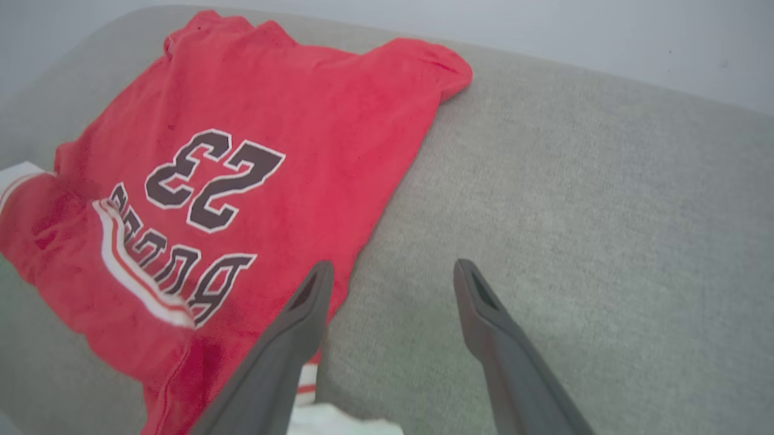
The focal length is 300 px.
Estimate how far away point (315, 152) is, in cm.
23.3
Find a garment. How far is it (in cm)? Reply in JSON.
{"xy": [273, 109], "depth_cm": 26.0}
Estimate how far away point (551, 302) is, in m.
0.173
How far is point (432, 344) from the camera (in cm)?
17.1
